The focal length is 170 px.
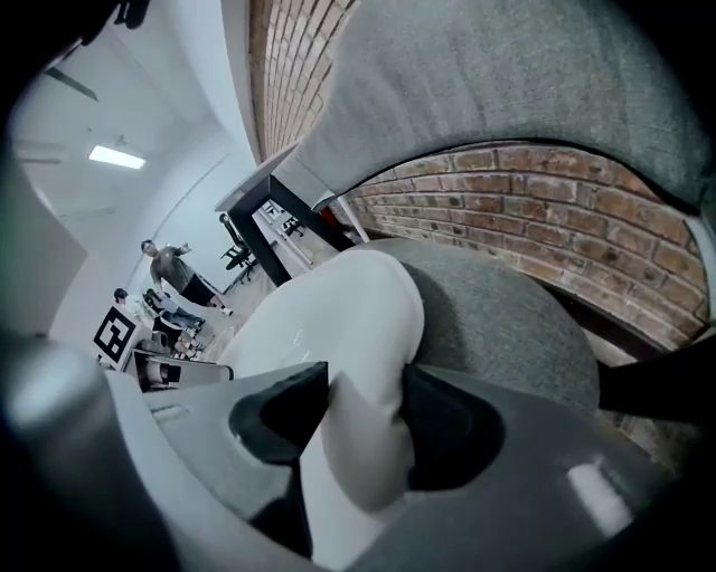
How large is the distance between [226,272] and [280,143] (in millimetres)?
3238

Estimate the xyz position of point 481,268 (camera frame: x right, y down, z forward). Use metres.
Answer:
(0.121, -0.013, 0.148)

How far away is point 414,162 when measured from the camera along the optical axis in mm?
455

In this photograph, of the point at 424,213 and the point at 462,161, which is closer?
the point at 462,161

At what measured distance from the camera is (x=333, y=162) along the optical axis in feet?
0.83

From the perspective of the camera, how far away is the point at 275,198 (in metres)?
0.28

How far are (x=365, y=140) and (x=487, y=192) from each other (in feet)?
1.10

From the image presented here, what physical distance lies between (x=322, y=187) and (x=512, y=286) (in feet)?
1.04

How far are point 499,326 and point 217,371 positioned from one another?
326 mm

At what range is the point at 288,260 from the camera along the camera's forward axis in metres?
2.25

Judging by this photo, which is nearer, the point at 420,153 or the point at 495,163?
the point at 420,153

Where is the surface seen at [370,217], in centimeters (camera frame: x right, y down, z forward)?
(6.3, -40.6, 101.3)

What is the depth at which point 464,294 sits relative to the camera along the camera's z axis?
13.6 centimetres

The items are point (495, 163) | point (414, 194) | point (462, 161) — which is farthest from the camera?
point (414, 194)

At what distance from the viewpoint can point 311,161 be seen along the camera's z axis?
0.834ft

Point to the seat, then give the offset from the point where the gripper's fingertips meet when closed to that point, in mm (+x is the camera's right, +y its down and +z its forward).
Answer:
[502,318], offset (115, -25, -1)

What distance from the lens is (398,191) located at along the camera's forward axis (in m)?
0.63

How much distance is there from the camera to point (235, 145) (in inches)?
92.71
